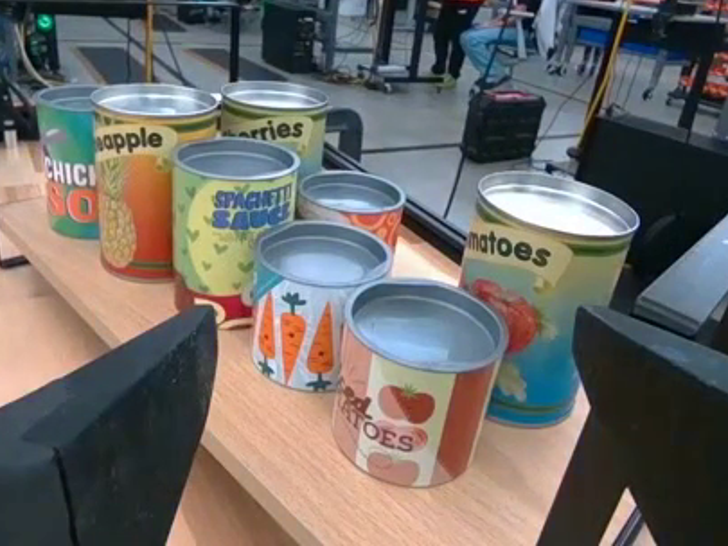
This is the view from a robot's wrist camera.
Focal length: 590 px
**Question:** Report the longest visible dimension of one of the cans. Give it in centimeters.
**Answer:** Around 8.2 cm.

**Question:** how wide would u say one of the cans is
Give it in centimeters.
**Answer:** Around 5.7 cm.

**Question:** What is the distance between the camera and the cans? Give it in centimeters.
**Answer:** Around 23.3 cm.

